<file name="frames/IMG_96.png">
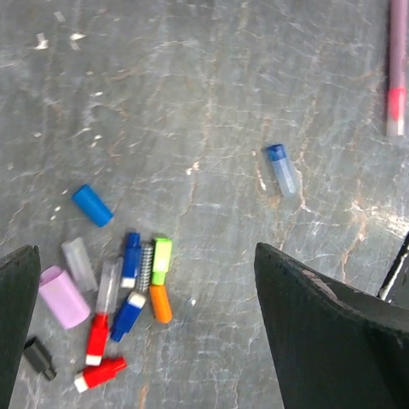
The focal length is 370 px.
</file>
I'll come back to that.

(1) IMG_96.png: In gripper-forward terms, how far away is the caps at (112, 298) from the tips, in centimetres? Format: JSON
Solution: {"answer_cm": 4.4}
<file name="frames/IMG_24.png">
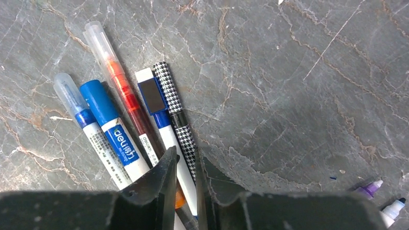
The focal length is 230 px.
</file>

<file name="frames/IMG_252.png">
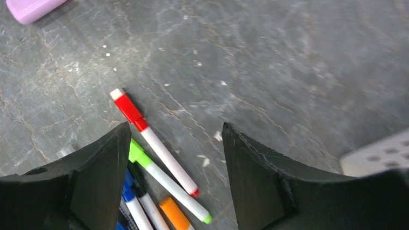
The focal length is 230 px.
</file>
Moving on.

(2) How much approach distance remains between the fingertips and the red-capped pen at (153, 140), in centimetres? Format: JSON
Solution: {"answer_cm": 1.5}
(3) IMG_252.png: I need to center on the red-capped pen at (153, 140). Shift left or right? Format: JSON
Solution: {"answer": "left"}
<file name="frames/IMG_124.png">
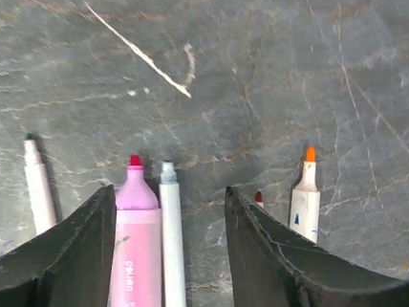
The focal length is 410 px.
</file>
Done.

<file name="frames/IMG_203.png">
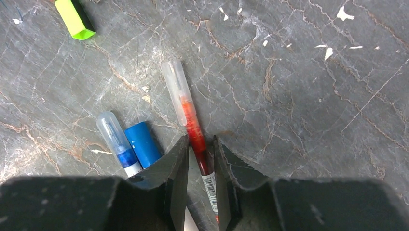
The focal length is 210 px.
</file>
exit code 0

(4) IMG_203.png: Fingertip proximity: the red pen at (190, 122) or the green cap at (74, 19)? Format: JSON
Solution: {"answer": "red pen"}
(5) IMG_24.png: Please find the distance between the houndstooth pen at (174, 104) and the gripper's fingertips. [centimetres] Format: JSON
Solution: {"answer_cm": 3.3}
